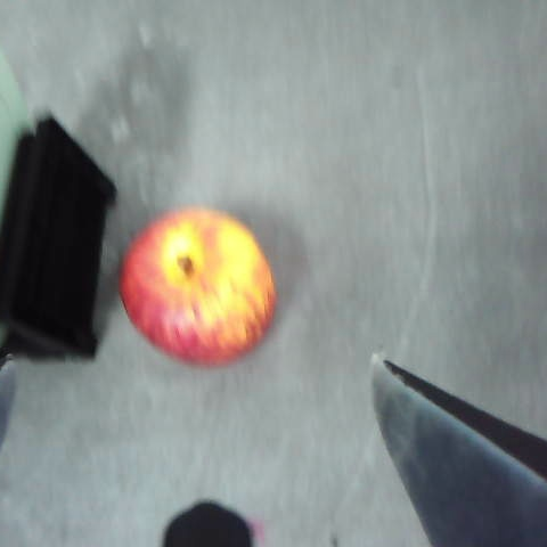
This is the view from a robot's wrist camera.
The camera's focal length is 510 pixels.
(1) What is the separation between the fingertips and the apple at x=199, y=286? (Unit: inches)
Solution: about 4 inches
